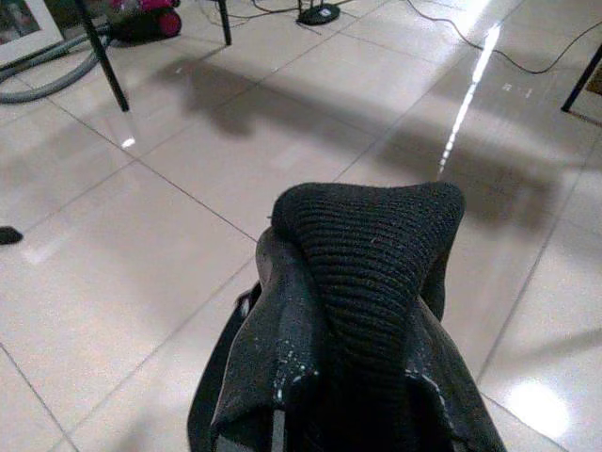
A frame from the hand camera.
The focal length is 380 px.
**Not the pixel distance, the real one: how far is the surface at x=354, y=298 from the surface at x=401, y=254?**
Around 1.1 centimeters, point to point.

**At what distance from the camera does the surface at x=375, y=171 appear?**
112.8 centimeters or so.

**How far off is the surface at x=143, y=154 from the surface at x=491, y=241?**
~106.0 centimeters

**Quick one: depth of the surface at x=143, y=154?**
That's 122.6 centimeters.

